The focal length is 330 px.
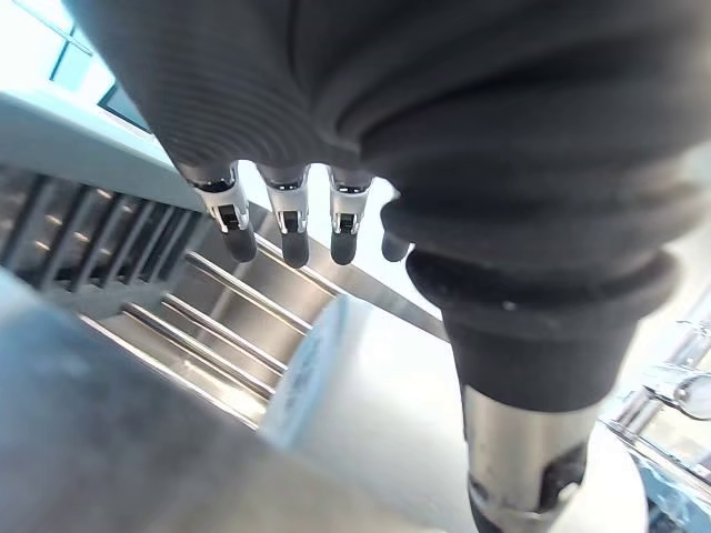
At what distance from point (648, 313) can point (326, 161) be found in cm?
7.7

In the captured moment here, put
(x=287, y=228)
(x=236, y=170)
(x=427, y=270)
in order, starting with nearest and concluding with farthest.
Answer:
(x=427, y=270) < (x=236, y=170) < (x=287, y=228)

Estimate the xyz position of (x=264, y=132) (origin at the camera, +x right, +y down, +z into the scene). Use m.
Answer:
(-0.023, -0.033, 0.078)

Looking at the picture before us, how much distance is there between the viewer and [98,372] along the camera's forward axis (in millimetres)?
61

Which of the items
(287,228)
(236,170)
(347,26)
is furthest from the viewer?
(287,228)

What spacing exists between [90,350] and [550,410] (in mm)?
89

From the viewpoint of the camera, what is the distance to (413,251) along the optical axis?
0.241ft

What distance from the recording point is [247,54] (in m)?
0.058

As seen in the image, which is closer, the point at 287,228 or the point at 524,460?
the point at 524,460

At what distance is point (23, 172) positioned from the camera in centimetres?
11.6

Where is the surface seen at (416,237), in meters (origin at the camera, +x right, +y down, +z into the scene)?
(0.010, -0.008, 0.064)

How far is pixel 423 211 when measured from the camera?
60 mm

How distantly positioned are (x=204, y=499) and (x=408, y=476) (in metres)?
0.062

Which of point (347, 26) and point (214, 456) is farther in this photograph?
point (214, 456)

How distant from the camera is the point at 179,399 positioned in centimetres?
8.8

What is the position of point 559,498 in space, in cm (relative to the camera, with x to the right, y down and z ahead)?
(4.9, 5.6, 8.5)

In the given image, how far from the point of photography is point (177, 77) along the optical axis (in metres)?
0.066

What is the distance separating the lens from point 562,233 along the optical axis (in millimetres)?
50

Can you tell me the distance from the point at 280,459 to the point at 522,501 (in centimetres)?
6.3

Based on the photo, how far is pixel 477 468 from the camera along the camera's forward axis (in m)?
0.086

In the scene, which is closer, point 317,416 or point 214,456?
point 214,456

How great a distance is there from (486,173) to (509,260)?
0.014 meters

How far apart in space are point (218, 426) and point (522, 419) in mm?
74
